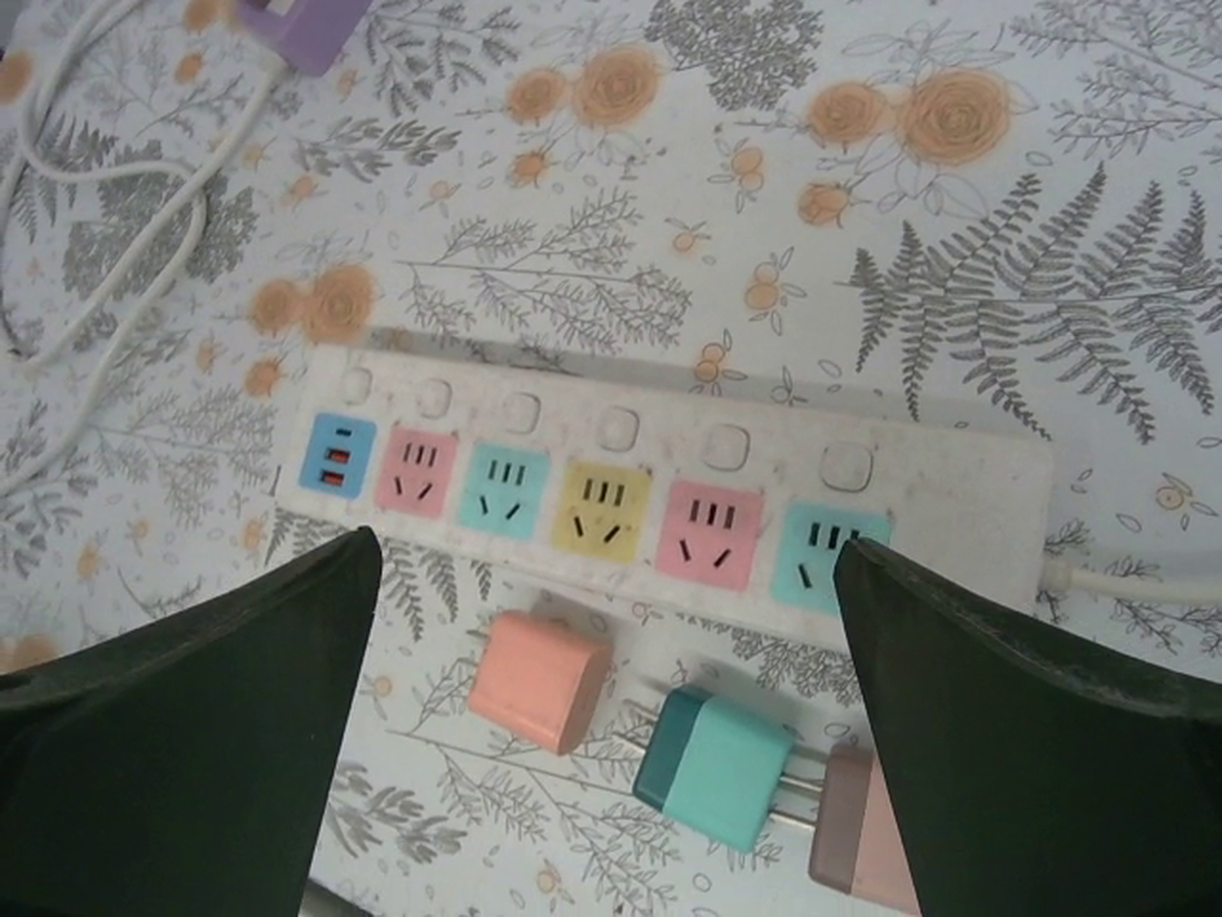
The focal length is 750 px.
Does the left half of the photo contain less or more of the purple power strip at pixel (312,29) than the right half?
more

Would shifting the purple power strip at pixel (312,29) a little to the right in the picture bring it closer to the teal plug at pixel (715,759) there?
yes

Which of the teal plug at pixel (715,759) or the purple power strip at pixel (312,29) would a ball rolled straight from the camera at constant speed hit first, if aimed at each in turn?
the teal plug

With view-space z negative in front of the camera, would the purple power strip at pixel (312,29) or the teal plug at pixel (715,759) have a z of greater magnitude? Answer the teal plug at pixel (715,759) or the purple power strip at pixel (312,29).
the purple power strip

